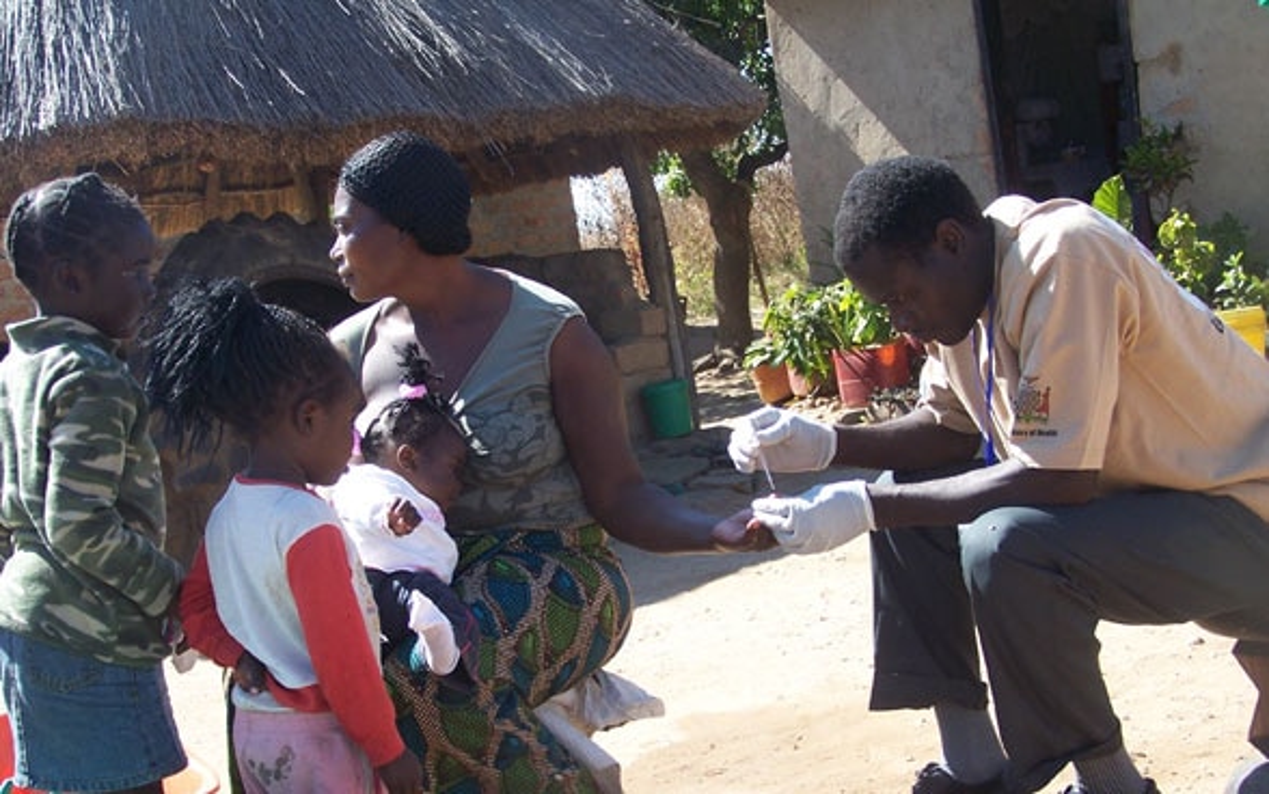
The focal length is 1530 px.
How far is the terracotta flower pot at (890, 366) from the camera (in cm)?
883.6
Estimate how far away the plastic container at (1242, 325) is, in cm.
699.2
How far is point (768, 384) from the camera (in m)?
9.953
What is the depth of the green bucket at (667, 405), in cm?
871.9
